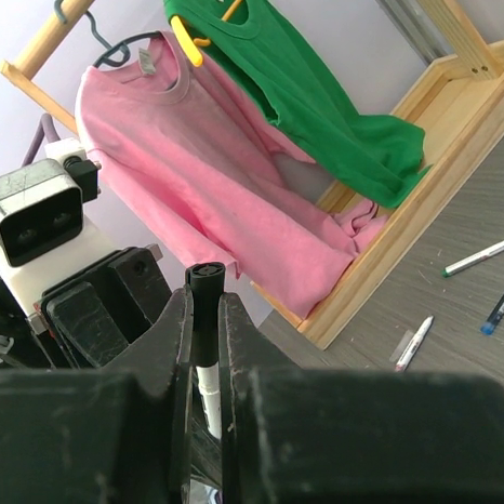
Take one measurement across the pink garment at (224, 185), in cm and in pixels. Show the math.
True span ≈ 43.3 cm
Edge pixels: (91, 67), (334, 283)
Apparent span = √((334 - 91)² + (283 - 67)²) = 325 px
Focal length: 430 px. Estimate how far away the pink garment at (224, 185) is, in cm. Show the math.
Depth = focal length × true span / apparent span = 430 × 43.3 / 325 = 57.3 cm
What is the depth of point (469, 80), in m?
0.751
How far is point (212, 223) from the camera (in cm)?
53.3
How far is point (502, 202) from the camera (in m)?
0.542
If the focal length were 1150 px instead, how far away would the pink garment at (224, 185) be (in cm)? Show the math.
Depth = focal length × true span / apparent span = 1150 × 43.3 / 325 = 153.2 cm
